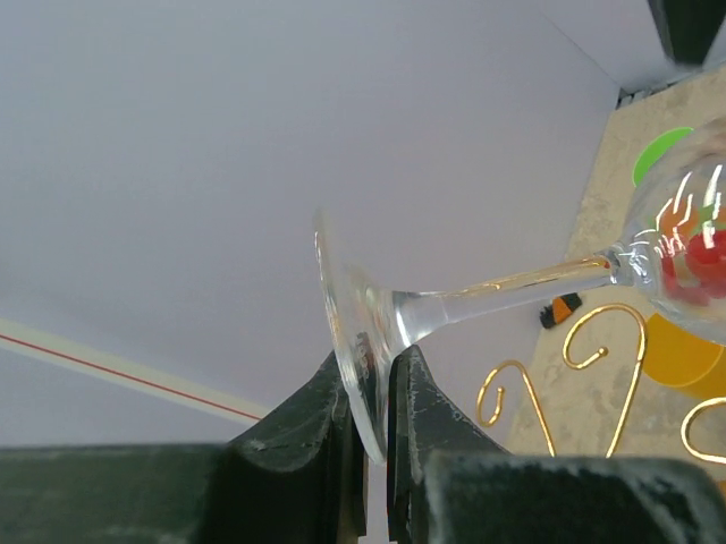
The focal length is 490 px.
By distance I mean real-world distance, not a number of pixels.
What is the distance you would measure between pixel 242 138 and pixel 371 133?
0.18 meters

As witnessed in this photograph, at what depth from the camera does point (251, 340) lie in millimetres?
632

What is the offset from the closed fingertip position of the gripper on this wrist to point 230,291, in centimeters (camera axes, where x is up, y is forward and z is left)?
(0.1, 47.6, 16.9)

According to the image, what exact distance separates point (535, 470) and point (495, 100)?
850mm

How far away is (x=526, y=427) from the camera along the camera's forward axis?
73.6cm

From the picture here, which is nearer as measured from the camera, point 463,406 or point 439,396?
point 439,396

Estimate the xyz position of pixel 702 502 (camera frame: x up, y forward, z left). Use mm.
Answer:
(-15, 30, -23)

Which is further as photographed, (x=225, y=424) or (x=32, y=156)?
(x=225, y=424)

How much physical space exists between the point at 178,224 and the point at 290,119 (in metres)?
0.20

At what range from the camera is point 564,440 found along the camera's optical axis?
2.184ft

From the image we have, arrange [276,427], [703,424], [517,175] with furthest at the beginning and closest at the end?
[517,175]
[703,424]
[276,427]

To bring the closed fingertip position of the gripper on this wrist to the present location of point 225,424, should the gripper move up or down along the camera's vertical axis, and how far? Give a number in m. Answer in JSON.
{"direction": "down", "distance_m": 0.162}

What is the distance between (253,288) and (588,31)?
0.73 m

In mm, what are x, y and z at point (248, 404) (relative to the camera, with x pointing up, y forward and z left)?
(-159, 600, 136)

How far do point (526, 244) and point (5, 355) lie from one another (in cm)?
71.7

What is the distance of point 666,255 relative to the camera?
111mm

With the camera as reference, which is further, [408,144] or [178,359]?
[408,144]

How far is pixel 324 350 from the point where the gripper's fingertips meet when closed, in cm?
52.9

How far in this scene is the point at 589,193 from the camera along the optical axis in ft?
2.81

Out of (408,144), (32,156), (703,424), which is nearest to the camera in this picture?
(703,424)

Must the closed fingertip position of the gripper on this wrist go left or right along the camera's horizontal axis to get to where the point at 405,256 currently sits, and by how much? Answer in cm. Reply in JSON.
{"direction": "right", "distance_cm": 5.8}

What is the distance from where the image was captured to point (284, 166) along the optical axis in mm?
654

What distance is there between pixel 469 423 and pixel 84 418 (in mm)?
591

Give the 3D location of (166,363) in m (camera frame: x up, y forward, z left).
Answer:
(-0.108, 0.595, 0.230)

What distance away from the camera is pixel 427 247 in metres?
0.73

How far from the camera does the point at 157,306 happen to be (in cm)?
59.3

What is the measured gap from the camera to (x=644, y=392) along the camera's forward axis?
0.59 meters
